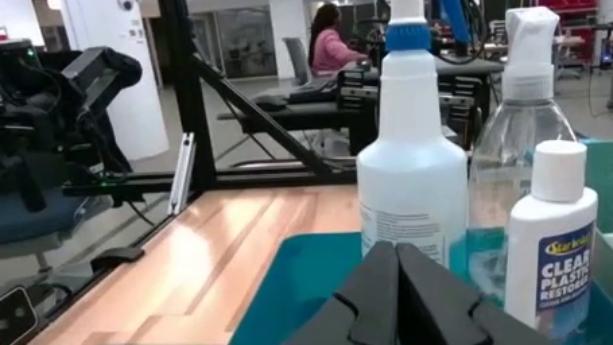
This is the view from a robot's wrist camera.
depth of the spot at pixel [309, 155] (millimetres) = 768
est. distance the spot at pixel [524, 268] to the spot at pixel [186, 276] (millimetres) = 395
depth of the spot at pixel [524, 268] (millimetres) = 224
the spot at pixel [419, 227]–the spot at pixel [309, 155] distance (millimetres) = 471
camera-to-spot at pixel [181, 221] distance (millimetres) = 689
camera-to-spot at pixel [101, 333] distance (millimetres) = 431
depth reading for the spot at pixel [419, 227] (millimetres) = 309
